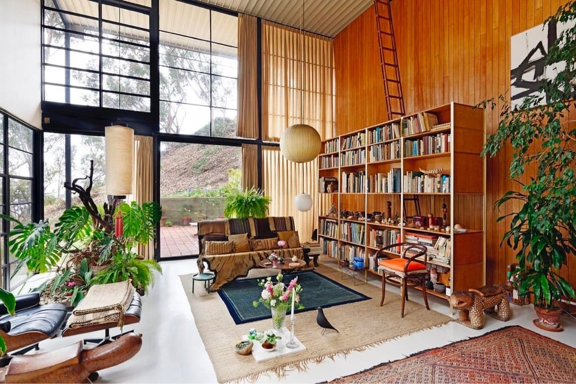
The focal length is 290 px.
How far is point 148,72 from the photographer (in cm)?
555

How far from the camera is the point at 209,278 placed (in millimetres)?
3855

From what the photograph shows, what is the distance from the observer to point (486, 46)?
3775mm

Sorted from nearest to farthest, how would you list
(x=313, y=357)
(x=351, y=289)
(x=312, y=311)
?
(x=313, y=357) → (x=312, y=311) → (x=351, y=289)

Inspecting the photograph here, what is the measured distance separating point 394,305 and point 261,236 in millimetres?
2408

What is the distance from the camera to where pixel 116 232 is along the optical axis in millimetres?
3488

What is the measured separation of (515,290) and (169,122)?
236 inches

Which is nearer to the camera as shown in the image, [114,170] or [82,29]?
[114,170]

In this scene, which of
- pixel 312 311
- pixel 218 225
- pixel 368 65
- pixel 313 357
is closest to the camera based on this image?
pixel 313 357

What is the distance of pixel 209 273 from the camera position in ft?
13.3

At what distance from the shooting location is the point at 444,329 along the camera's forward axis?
2.86 meters

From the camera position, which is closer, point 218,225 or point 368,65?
point 218,225

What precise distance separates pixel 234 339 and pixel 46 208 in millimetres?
4163

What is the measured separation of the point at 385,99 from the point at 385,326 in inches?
145

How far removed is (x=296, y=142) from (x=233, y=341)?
238 centimetres

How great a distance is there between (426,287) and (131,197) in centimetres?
506

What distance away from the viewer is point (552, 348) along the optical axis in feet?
8.16

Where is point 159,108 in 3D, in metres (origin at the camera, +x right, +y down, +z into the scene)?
(-2.47, -1.60, 5.61)

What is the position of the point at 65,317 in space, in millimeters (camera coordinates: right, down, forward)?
(-1863, 1053, 2453)

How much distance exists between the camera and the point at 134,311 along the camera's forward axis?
241 cm

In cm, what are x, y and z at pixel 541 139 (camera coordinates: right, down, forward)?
(279, -58, 322)

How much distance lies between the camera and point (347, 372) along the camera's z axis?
2.19 meters

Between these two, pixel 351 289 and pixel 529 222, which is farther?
pixel 351 289
